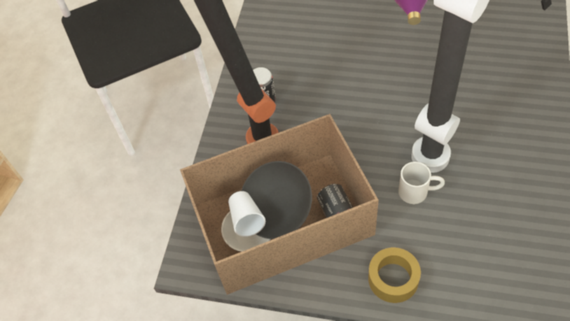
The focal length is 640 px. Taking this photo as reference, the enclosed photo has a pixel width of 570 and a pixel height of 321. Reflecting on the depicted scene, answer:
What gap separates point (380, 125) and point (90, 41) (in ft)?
4.026

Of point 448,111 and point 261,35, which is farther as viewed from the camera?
point 261,35

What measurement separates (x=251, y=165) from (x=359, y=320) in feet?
1.465

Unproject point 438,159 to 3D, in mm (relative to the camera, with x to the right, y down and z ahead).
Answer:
(384, -2, 1602)

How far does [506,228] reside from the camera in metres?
1.523

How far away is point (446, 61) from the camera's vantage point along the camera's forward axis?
4.275 feet

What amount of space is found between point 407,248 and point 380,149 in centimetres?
28.5

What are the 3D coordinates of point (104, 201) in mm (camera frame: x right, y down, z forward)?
(-715, 162, 2530)

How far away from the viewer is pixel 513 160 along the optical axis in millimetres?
1624

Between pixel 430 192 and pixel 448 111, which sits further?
pixel 430 192

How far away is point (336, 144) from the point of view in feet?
5.138

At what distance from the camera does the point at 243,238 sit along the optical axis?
1.554 metres

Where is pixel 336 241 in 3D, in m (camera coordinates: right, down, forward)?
(0.120, 0.186, 1.484)

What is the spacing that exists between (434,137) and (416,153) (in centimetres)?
11.4

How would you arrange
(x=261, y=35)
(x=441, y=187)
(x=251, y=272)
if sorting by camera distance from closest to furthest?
(x=251, y=272) → (x=441, y=187) → (x=261, y=35)

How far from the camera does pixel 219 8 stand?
1245mm

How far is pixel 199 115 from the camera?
8.953 ft

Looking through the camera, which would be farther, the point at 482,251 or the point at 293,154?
the point at 293,154

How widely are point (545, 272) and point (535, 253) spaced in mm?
49

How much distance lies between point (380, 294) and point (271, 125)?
0.534 meters

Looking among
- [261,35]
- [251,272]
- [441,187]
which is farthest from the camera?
[261,35]

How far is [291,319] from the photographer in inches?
87.07

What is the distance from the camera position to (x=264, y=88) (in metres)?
1.701
